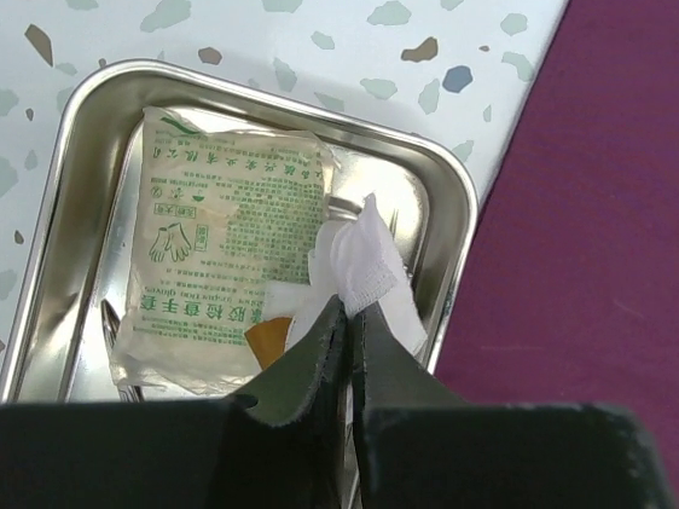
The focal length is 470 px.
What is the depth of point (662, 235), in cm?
25.0
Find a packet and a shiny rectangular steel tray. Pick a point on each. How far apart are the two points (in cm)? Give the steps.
Packet: pixel (231, 215), depth ~ 18.9 cm
Shiny rectangular steel tray: pixel (56, 360), depth ~ 20.7 cm
Gap across the image ~ 10.6 cm
Depth gap = 20.7 - 18.9 = 1.8 cm
Total distance = sqrt(gap across the image**2 + depth gap**2) = sqrt(10.6**2 + 1.8**2) = 10.8 cm
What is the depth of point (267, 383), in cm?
8.1
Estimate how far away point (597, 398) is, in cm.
24.9
